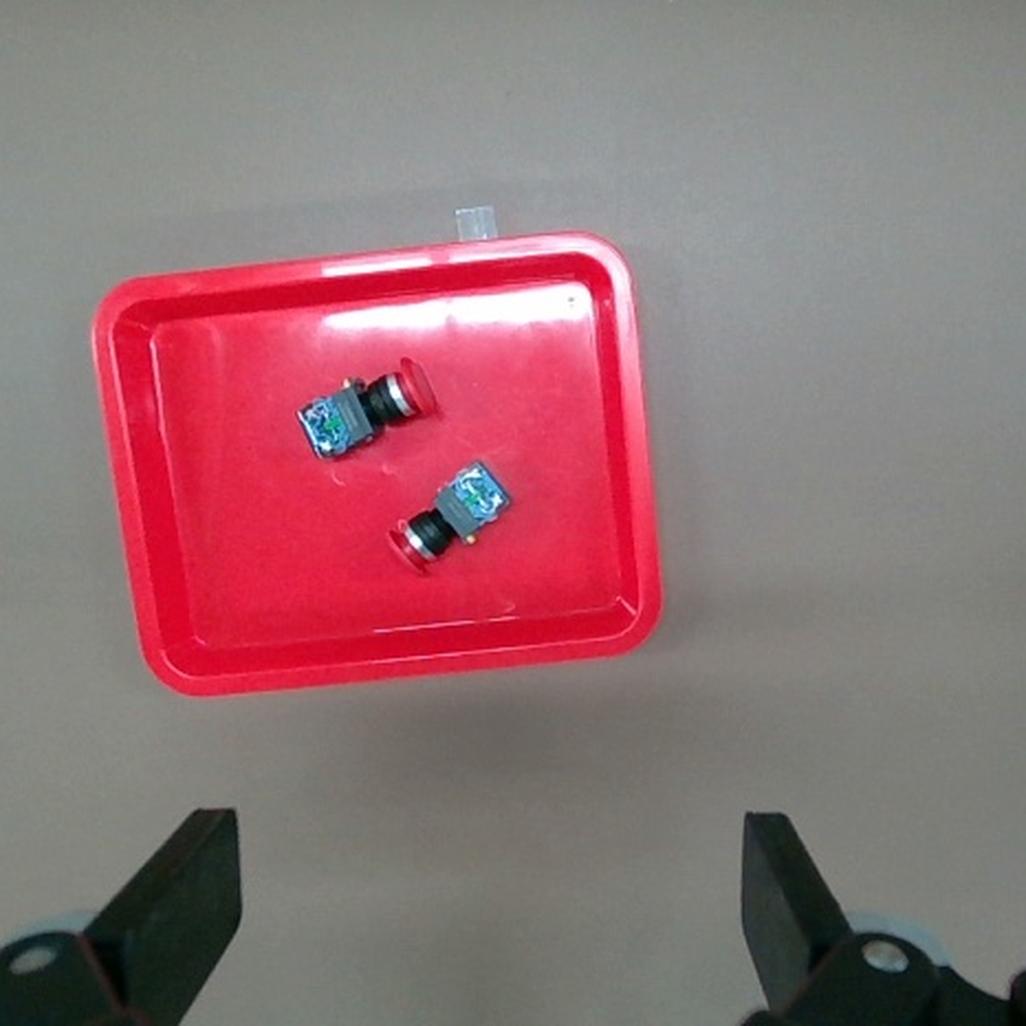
The physical width of the red tray at pixel x=269, y=580 comes out to 33.4 centimetres.
The z-distance from the camera to the red tray at pixel x=269, y=580 is 56.5 centimetres.
